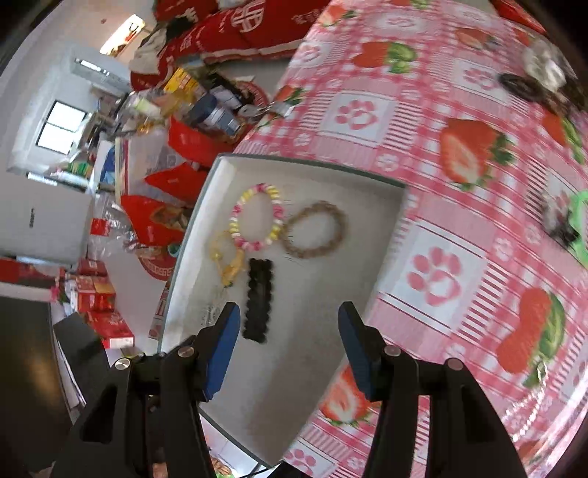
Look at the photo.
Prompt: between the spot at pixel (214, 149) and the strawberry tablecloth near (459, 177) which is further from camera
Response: spot at pixel (214, 149)

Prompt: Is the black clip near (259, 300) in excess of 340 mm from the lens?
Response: No

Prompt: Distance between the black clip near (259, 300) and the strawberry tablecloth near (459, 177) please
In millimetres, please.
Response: 219

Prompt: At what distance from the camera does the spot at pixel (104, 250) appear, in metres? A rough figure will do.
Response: 0.48

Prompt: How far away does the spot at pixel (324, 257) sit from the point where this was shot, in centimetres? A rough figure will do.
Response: 19

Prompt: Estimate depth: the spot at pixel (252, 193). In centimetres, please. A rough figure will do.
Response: 24

